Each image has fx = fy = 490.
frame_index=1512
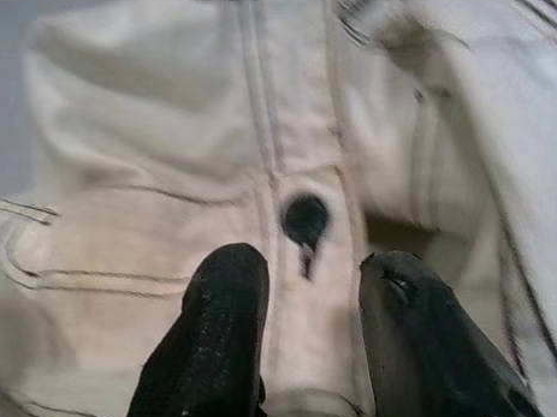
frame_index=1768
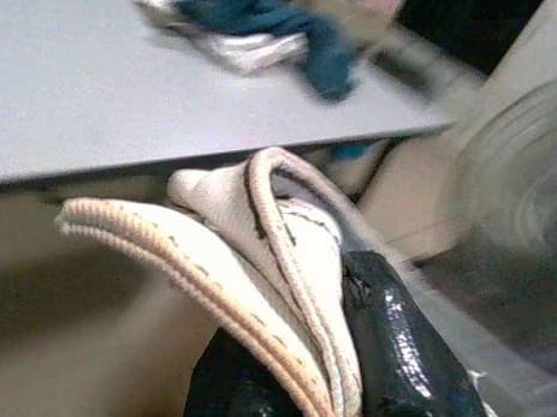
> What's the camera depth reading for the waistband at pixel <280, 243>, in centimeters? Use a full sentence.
The distance from the camera to the waistband at pixel <280, 243> comes out to 7.1 cm.
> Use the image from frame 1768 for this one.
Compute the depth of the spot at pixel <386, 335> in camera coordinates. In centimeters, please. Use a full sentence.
Measured from the camera, the spot at pixel <386, 335> is 6.3 cm away.
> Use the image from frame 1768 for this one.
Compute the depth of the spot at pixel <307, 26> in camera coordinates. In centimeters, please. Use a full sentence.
The distance from the camera to the spot at pixel <307, 26> is 81.8 cm.
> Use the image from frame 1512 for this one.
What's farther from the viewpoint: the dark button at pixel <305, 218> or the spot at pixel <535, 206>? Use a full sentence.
Of the pair the dark button at pixel <305, 218> and the spot at pixel <535, 206>, the one farther out is the dark button at pixel <305, 218>.
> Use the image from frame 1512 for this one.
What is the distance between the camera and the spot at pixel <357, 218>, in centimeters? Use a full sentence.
The z-distance from the camera to the spot at pixel <357, 218> is 13.6 cm.
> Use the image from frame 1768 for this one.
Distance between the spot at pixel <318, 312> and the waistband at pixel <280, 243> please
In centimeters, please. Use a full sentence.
The distance separating the spot at pixel <318, 312> and the waistband at pixel <280, 243> is roughly 1.2 cm.
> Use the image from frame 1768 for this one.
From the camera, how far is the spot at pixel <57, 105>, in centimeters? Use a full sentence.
Seen from the camera, the spot at pixel <57, 105> lies at a depth of 47.5 cm.
